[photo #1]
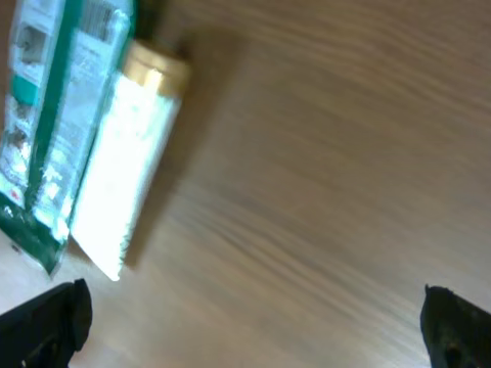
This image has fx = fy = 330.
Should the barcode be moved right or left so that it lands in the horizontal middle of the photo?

right

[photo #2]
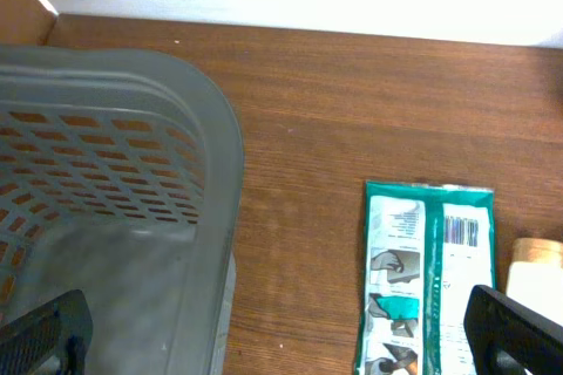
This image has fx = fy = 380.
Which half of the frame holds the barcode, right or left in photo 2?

right

